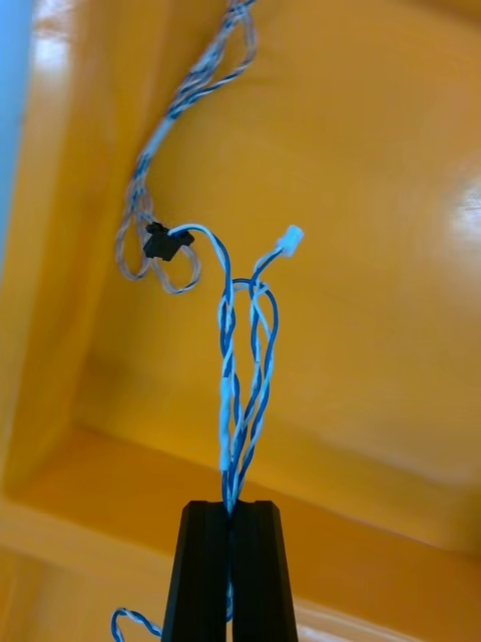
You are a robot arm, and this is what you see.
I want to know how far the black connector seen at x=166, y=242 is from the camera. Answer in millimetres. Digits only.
200

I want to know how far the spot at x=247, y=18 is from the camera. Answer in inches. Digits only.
7

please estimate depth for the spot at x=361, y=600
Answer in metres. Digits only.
0.21

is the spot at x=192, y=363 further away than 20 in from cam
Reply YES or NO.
NO

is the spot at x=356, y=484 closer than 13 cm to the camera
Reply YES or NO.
NO

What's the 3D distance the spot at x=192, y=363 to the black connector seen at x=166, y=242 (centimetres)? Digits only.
7

